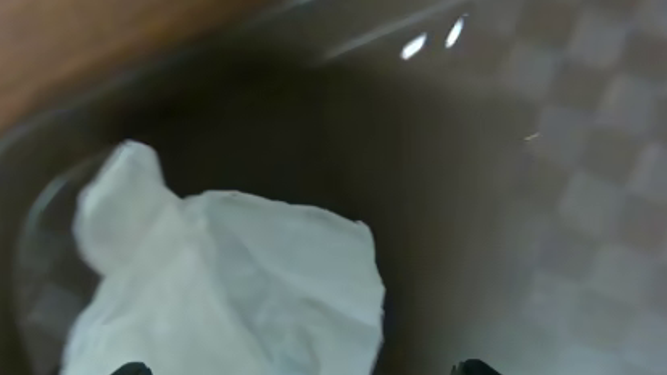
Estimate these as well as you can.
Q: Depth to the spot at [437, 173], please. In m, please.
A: 0.129 meters
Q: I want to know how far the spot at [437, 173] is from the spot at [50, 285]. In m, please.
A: 0.102 meters
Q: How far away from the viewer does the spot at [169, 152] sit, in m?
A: 0.133 meters
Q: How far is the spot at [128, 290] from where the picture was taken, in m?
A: 0.112 meters
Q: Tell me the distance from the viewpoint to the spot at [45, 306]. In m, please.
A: 0.130 meters
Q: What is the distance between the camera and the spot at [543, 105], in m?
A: 0.129 meters
